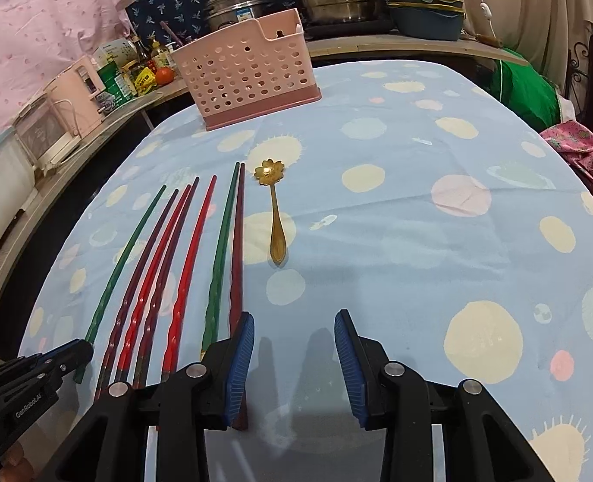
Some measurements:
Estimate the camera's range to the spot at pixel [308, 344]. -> 13.4 cm.
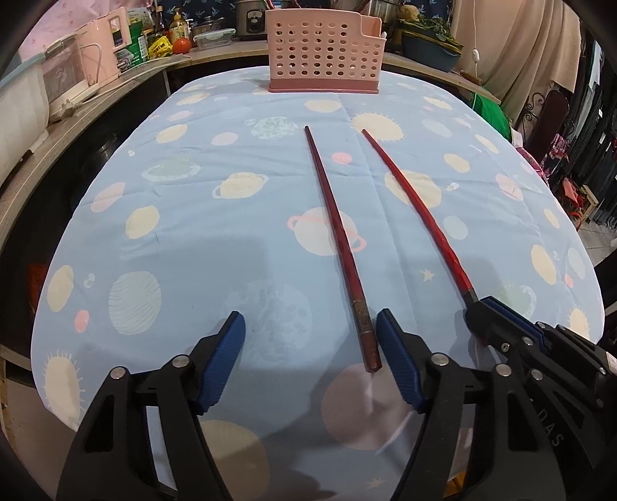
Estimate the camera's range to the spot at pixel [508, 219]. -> 17.6 cm.
